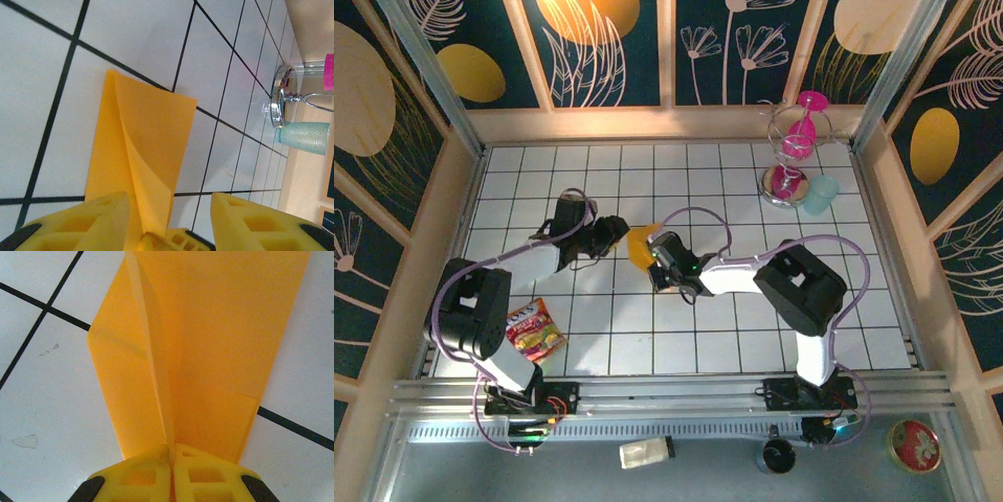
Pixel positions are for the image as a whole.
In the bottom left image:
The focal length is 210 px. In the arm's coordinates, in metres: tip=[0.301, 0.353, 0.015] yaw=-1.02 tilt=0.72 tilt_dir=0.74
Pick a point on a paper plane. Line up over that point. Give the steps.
Paper plane: at (208, 346)
Where the gripper would land: (172, 454)
Offset right in the picture ~ 0.019 m
Offset up in the picture ~ 0.050 m
Picture right, in the arm's axes = (cos(yaw), sin(yaw)) = (cos(-1.02), sin(-1.02)) = (0.523, -0.852)
Picture up, in the arm's axes = (-sin(yaw), cos(yaw)) = (0.852, 0.523)
Move = offset right * picture right + offset up * picture up = 0.019 * (0.523, -0.852) + 0.050 * (0.852, 0.523) = (0.053, 0.010) m
Target = tip + move = (0.301, 0.353) + (0.053, 0.010) = (0.354, 0.363) m
Distance to move = sqrt(0.053**2 + 0.010**2) = 0.054 m
Lined up before the move (within 0.02 m)? 0.054 >= 0.02, so no
